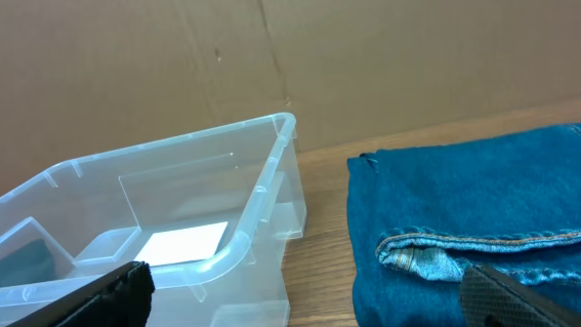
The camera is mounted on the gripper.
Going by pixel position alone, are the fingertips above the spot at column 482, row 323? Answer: Yes.
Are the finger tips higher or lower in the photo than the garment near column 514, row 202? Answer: Lower.
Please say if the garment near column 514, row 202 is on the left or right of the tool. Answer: Right.
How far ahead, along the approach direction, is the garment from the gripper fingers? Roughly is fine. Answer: 7 in.
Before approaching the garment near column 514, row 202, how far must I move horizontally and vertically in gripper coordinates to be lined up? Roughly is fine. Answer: Right: 7 in / down: 4 in.
